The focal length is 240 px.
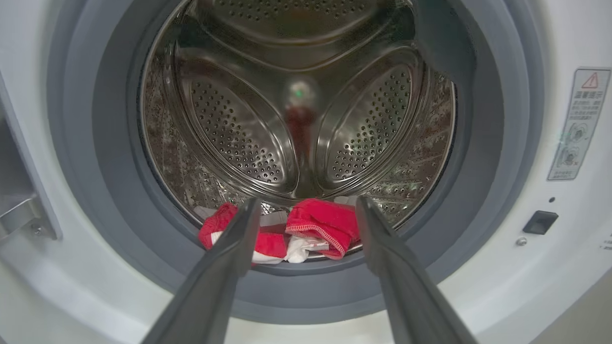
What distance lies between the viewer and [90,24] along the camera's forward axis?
12.2 cm

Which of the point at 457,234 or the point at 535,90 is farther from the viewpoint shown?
the point at 457,234

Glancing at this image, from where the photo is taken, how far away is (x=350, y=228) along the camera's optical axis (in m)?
0.295

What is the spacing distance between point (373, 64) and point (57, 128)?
445 millimetres

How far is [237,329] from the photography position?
253mm

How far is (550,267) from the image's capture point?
200 mm

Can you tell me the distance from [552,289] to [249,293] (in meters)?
0.292

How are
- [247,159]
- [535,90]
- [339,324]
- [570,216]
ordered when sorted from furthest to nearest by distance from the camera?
[247,159]
[339,324]
[570,216]
[535,90]

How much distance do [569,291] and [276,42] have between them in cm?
52.3

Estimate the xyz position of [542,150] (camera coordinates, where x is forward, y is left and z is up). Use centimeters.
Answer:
(16.2, -16.7, 1.5)

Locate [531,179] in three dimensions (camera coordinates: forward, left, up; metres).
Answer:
(0.173, -0.169, -0.005)

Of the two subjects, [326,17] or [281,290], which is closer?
[281,290]

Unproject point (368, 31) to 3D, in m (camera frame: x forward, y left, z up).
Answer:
(0.423, -0.110, 0.244)

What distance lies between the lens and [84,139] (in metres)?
0.151

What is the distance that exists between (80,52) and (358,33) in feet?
1.328

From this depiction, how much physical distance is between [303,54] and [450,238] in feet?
1.299

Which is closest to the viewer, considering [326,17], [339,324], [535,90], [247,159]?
[535,90]

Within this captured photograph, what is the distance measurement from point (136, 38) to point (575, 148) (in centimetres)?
31.3

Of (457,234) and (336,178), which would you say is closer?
(457,234)

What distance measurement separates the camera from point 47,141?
0.495 feet

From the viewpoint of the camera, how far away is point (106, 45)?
5.07 inches

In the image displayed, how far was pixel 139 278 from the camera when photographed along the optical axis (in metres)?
0.212

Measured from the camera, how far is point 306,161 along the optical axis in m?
0.553
